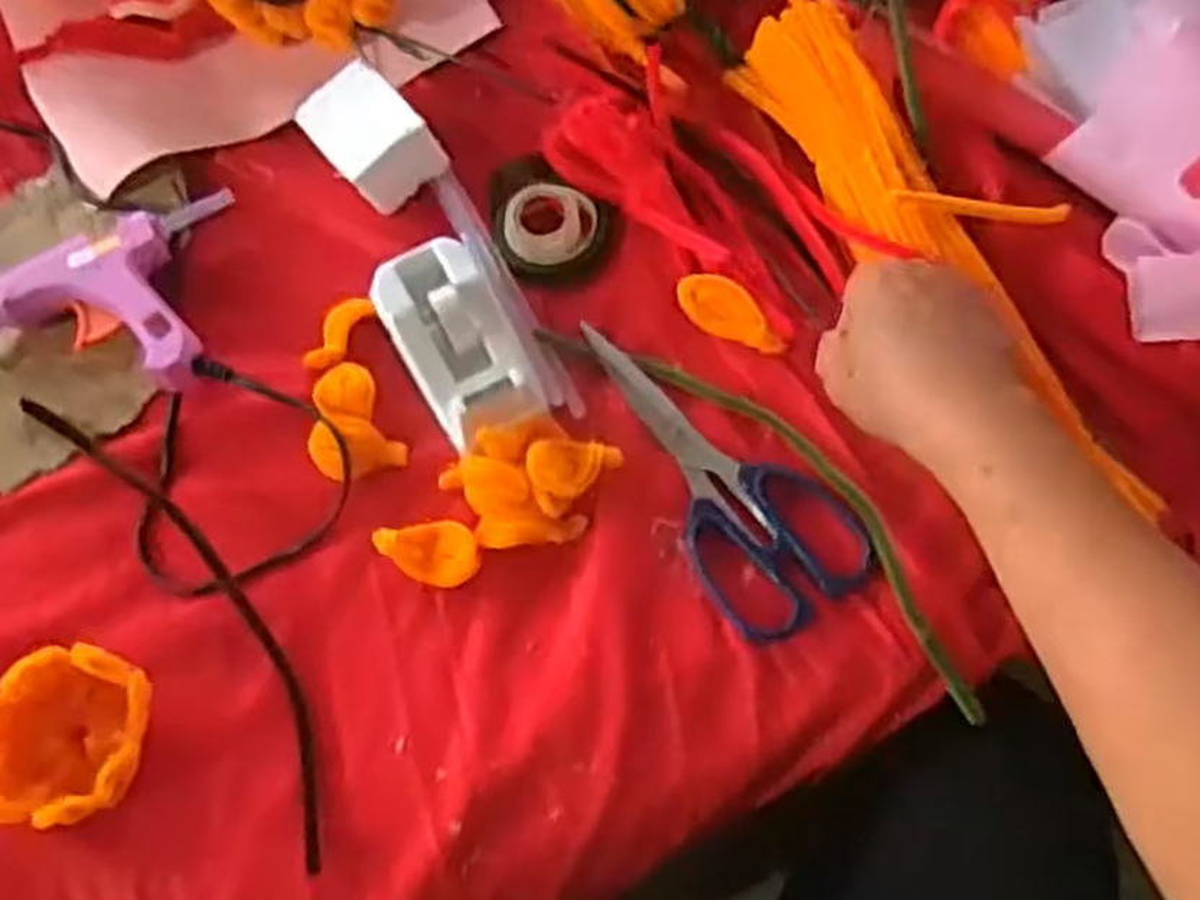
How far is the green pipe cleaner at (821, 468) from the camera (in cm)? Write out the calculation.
Edges: (547, 329), (985, 716)
True span ≈ 26.9 cm
Apparent span = √((985 - 547)² + (716 - 329)²) = 584 px
Focal length ≈ 1100 px
Distance = focal length × true span / apparent span = 1100 × 26.9 / 584 = 50.7 cm
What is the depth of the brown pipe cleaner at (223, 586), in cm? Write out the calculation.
Edges: (27, 398), (319, 872)
True span ≈ 25.7 cm
Apparent span = √((319 - 27)² + (872 - 398)²) = 557 px
Distance = focal length × true span / apparent span = 1100 × 25.7 / 557 = 50.8 cm
